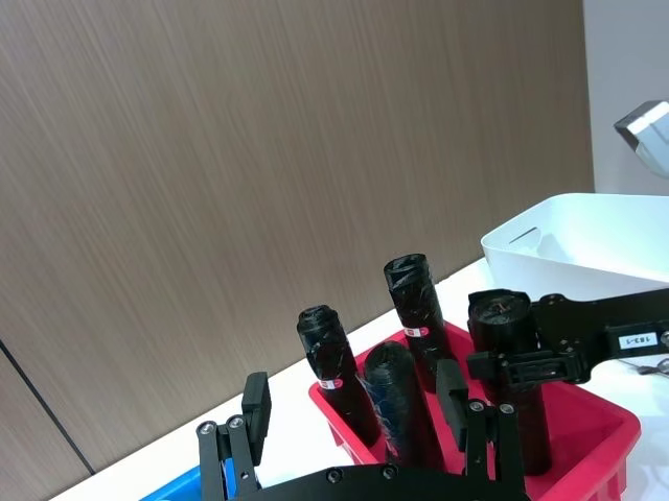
(1) Along the viewing direction, how far away is the spot at <556, 146> (inches)? Tell me briefly.
Solution: Depth: 30.8 inches.
(2) From the camera's point of view, is the spot at <108, 463> more than 9 inches away? Write 1 for yes and 0 for no.
Solution: 1
(3) The spot at <199, 320> — depth (inches)? Tell me briefly.
Solution: The spot at <199, 320> sits about 21.3 inches away.
(4) The spot at <471, 108> vs the spot at <92, 379>, which is nearer the lens? Tell me briefly.
Solution: The nearer one is the spot at <92, 379>.
(5) Based on this photo, what's the distance between the spot at <556, 146> and the spot at <199, 320> (inches)? Tell me briefly.
Solution: Straight line: 28.0 inches.
